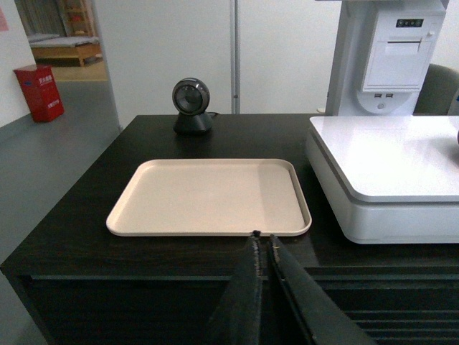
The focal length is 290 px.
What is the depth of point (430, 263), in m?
0.364
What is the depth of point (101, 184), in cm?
54.3
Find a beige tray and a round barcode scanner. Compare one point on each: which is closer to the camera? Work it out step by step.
Beige tray: at (173, 197), depth ≈ 50.0 cm
Round barcode scanner: at (190, 93), depth ≈ 70.3 cm
Depths: 50.0 < 70.3
Answer: beige tray
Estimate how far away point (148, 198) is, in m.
0.496
